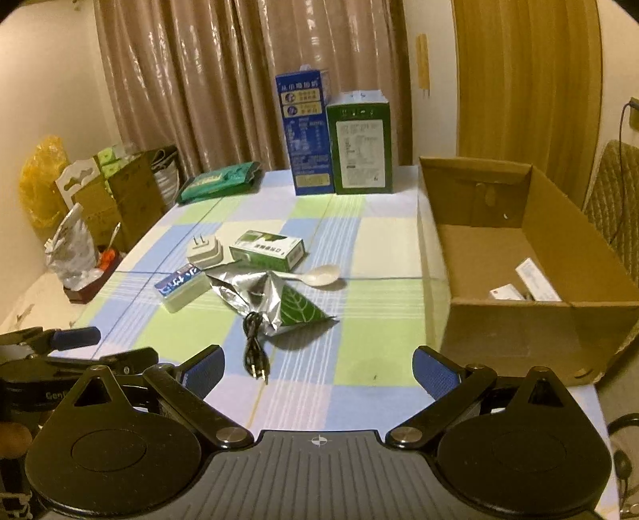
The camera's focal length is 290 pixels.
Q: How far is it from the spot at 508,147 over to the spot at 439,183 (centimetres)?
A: Estimated: 41.9 cm.
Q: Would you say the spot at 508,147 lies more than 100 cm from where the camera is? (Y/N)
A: N.
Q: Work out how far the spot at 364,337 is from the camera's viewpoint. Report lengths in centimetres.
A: It's 34.1 cm away.
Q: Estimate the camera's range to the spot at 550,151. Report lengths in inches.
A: 23.9 in from the camera.
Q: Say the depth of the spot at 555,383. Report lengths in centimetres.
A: 6.1 cm, roughly.
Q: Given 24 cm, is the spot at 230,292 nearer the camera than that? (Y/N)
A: N.
